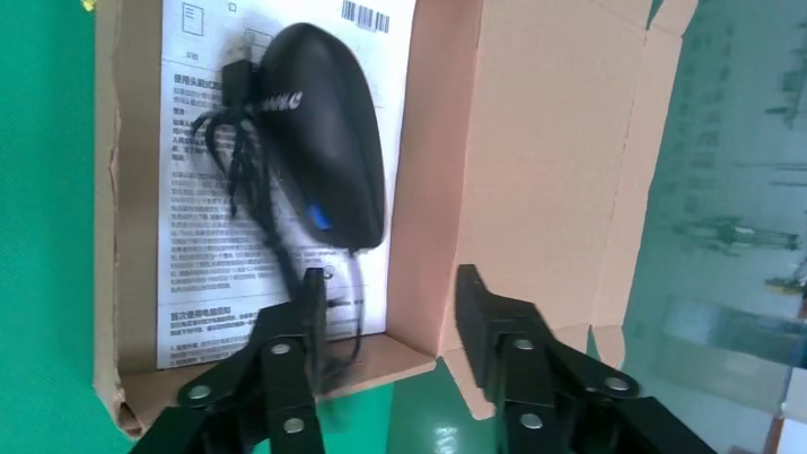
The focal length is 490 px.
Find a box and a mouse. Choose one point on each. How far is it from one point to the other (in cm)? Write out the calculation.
Box: pixel (541, 73), depth ≈ 30.0 cm
Mouse: pixel (318, 113), depth ≈ 21.6 cm
Gap in the image plane ≈ 13.9 cm
Depth gap = 30.0 - 21.6 = 8.4 cm
Distance = √(gap in the image plane² + depth gap²) = √(13.9² + 8.4²) = 16.2 cm
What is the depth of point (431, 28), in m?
0.29
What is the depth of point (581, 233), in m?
0.36
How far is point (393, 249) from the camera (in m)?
0.32
